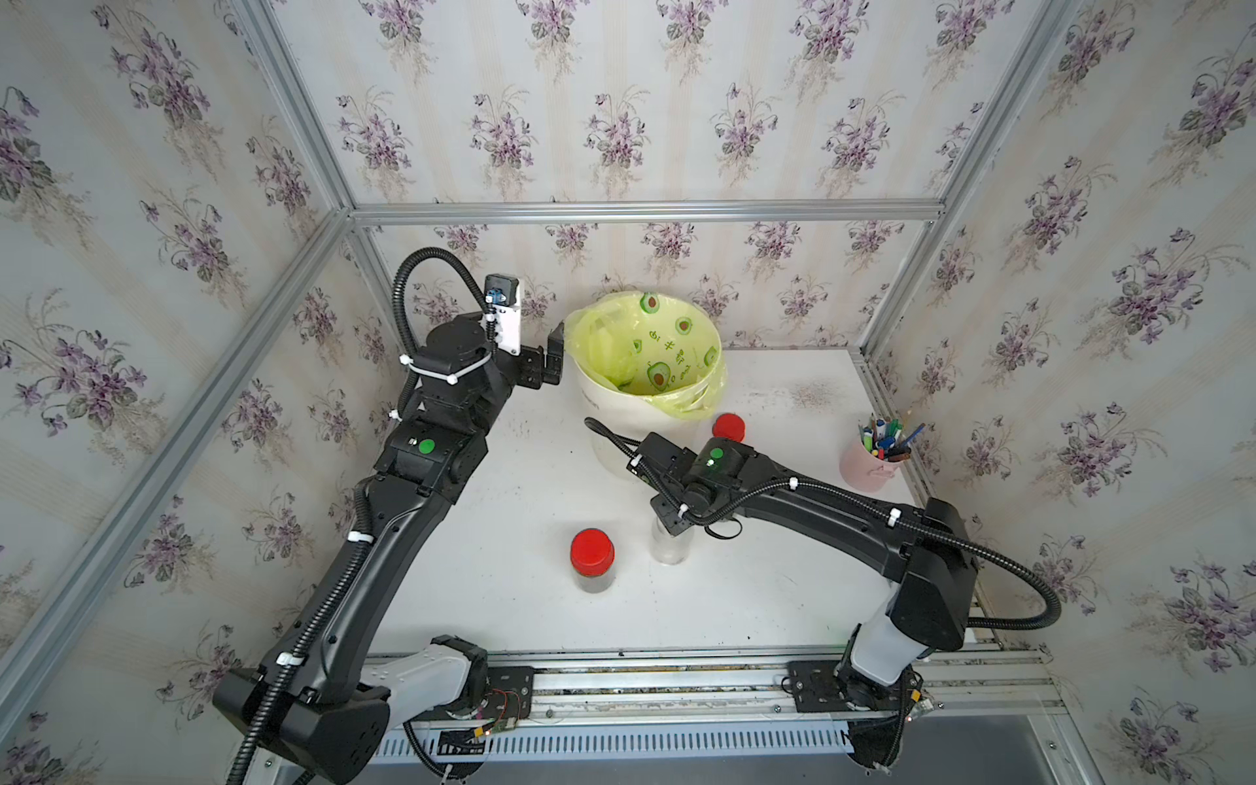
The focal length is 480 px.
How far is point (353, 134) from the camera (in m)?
0.862
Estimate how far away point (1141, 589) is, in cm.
63.4
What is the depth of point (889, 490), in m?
0.984
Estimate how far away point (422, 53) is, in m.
0.781
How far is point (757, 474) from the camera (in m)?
0.535
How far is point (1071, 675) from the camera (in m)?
0.743
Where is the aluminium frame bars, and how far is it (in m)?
(119, 549), 0.503 m
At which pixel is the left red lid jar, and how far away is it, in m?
(593, 551), 0.772 m
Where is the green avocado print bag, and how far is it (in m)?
(666, 351), 0.957 m
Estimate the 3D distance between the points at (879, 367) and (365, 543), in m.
1.241
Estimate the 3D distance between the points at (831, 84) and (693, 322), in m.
0.473
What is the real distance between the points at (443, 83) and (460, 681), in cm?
93.1
